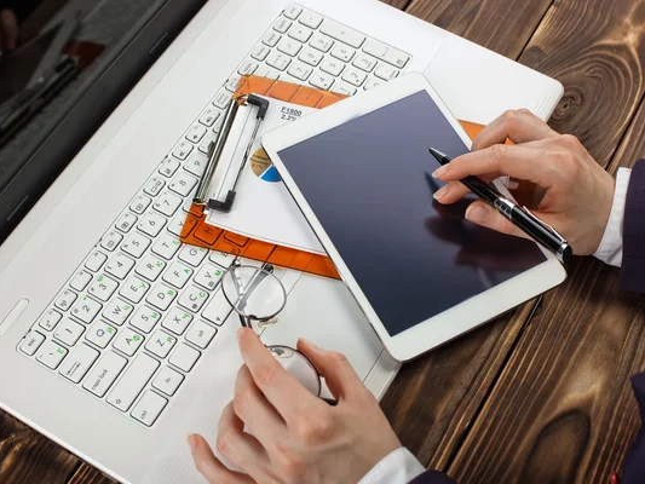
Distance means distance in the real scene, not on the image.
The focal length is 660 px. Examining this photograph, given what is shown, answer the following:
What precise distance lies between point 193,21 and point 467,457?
0.56 m

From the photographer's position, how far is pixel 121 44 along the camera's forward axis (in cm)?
71

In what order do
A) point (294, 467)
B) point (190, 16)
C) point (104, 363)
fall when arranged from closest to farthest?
point (294, 467), point (104, 363), point (190, 16)

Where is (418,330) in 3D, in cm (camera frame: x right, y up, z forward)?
(9, -8, 60)

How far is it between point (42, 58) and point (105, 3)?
0.30 feet

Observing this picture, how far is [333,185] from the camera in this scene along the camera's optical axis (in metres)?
0.65

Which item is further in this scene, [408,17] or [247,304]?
[408,17]

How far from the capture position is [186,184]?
26.9 inches

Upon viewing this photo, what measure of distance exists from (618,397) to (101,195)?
1.78 feet

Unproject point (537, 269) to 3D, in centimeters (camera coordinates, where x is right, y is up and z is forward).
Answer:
(20, -3, 62)

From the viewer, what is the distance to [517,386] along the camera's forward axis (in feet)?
2.07

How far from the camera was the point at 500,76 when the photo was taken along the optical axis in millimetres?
742

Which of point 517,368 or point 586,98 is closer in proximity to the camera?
point 517,368

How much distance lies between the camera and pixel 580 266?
0.68 m

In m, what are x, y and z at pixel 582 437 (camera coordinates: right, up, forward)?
(0.24, -0.18, 0.61)

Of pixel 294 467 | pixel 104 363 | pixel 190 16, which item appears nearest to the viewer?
pixel 294 467

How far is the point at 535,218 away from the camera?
60cm

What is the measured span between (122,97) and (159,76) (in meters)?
0.05

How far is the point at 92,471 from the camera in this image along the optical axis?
0.63m

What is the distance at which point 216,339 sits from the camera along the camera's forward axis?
0.62 metres

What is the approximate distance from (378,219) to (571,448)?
0.91ft

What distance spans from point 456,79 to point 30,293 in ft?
1.64

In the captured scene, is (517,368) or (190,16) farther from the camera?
(190,16)
